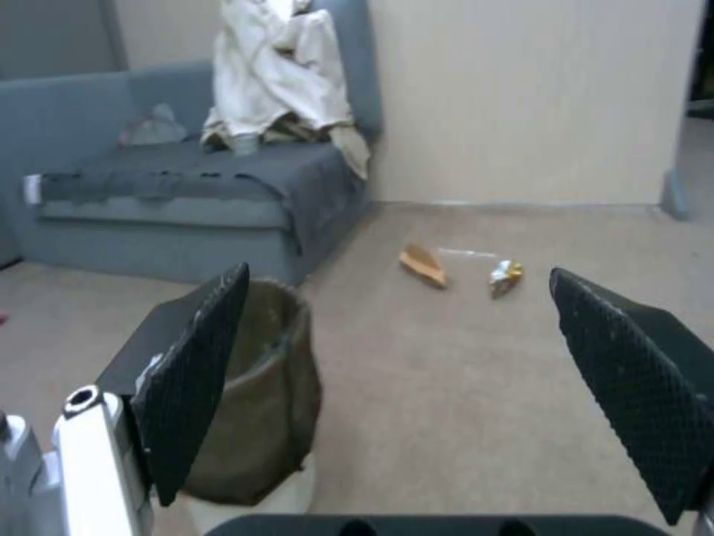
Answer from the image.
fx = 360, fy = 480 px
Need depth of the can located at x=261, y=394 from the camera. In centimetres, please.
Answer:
42.2 cm
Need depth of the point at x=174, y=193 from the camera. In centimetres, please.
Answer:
113.2 cm
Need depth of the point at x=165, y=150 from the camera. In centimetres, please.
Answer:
152.3 cm
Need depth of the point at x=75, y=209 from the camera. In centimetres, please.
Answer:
132.4 cm
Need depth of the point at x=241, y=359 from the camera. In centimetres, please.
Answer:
63.4 cm
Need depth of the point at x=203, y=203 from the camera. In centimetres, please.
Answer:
110.1 cm
